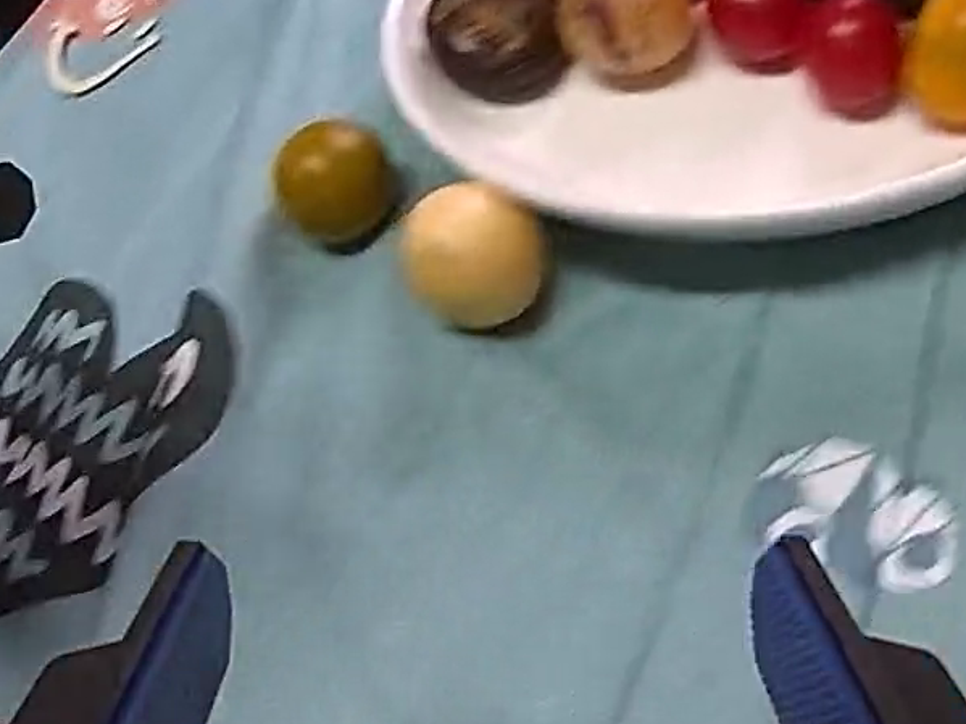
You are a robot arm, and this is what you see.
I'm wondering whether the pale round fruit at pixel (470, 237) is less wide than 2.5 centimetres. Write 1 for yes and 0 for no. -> 0
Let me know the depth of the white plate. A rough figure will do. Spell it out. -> twenty-seven centimetres
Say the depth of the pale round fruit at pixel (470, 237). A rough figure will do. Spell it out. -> twenty-five centimetres
